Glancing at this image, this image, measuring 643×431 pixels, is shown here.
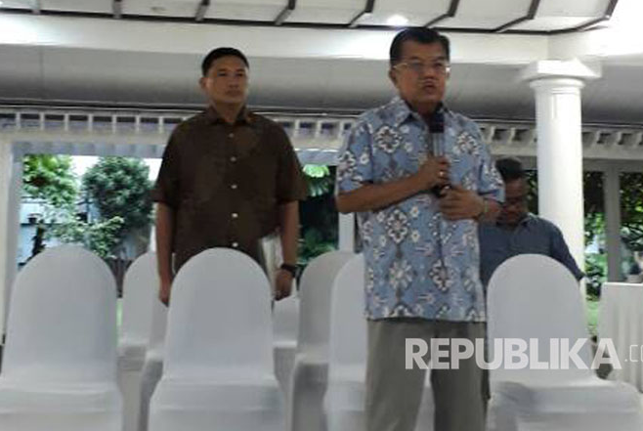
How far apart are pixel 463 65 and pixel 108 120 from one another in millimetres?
3291

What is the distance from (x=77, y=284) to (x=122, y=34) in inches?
146

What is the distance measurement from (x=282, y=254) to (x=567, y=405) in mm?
1183

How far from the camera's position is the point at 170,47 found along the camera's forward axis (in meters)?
6.24

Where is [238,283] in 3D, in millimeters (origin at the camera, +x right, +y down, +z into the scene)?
(-298, 246, 2843)

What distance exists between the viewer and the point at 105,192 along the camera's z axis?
8338mm

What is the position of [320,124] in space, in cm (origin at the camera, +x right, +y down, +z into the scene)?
(-1, -87, 751)

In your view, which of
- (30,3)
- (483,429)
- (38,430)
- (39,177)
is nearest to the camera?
(483,429)

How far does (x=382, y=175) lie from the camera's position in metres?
2.11

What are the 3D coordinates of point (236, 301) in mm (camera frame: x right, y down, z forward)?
(-308, 313, 2874)

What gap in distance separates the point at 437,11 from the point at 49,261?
12.8 ft

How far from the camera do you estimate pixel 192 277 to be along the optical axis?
2.80 meters

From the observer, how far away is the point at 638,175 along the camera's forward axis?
30.0ft

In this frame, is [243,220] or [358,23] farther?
[358,23]

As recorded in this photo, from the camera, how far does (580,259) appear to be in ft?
22.1

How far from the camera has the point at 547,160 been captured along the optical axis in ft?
22.0

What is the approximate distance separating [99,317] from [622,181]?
7.53 meters

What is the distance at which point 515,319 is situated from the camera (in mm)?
2921

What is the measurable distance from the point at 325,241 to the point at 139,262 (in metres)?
4.00

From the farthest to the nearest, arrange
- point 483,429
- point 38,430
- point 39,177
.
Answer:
point 39,177 > point 38,430 > point 483,429

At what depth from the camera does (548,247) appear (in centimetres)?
348

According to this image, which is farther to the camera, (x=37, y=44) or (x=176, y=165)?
(x=37, y=44)
